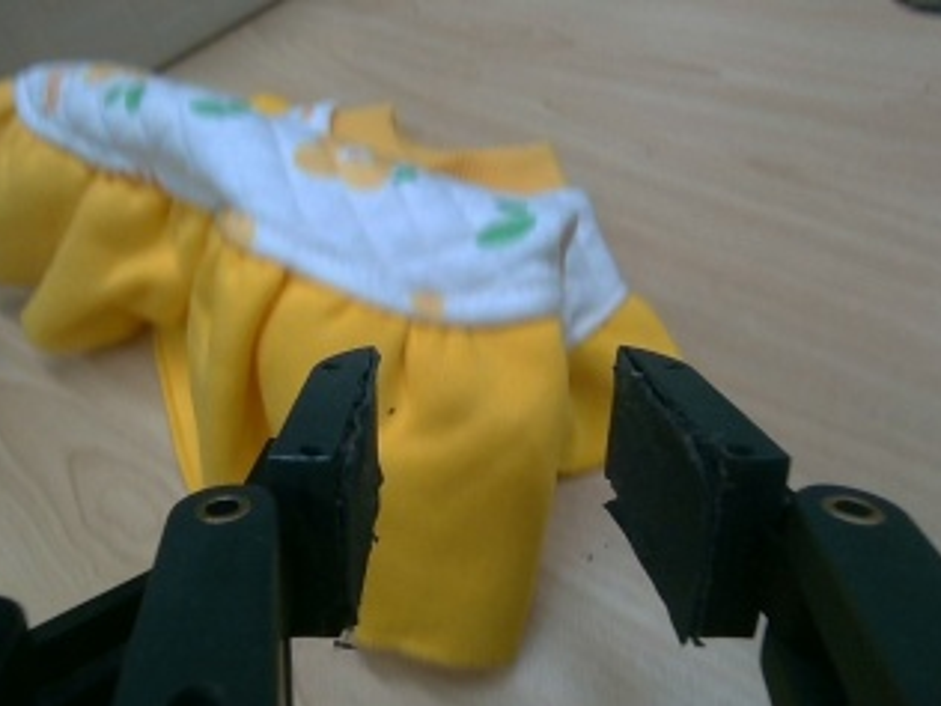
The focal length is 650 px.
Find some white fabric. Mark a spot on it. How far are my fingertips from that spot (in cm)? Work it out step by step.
Where the fingertips would meet: at (490, 394), depth ≈ 11.2 cm
White fabric: at (507, 272), depth ≈ 14.9 cm
Forward = object depth - fingertip depth = 14.9 - 11.2 = 3.7 cm
Right of the fingertips ≈ 0.7 cm
Down from the fingertips ≈ -2.6 cm
Distance = √(forward² + right² + down²) = √(3.7² + 0.7² + (-2.6)²) = 4.6 cm
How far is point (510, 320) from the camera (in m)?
0.145
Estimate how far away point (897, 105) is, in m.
0.244
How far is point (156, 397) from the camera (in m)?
0.208
